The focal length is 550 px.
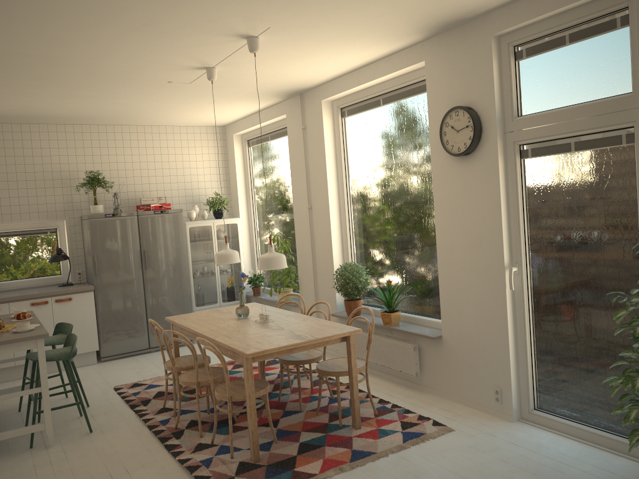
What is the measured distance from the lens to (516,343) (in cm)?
399

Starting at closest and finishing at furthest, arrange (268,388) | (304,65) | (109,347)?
(268,388)
(304,65)
(109,347)

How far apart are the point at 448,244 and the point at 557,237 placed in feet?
2.92

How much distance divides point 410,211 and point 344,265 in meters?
0.91

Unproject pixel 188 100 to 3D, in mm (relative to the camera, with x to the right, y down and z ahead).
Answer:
(-1409, -1453, 5937)

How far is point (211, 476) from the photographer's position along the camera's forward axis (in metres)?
3.46

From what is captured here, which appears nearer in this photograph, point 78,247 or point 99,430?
point 99,430

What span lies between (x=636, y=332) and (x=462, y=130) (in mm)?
1925

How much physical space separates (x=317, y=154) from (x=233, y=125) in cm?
223

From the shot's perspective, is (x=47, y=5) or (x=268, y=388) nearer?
(x=47, y=5)

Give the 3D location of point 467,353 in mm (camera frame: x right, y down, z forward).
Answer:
(1151, 916, 4298)

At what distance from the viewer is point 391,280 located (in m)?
5.00

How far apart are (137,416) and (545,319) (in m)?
3.34

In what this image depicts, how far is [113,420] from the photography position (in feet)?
15.2

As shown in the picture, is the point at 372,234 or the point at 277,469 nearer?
the point at 277,469

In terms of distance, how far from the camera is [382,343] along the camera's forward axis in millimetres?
5057

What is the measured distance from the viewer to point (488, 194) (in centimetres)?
398

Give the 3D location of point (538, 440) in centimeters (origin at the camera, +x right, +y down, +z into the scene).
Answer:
(145, 136, 367)

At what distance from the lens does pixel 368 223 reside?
5528mm

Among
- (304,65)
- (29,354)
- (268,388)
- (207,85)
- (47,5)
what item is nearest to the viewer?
(47,5)

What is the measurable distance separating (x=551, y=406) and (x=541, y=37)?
2.50 meters

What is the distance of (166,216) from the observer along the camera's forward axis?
22.8ft

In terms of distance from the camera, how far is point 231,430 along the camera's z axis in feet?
12.3
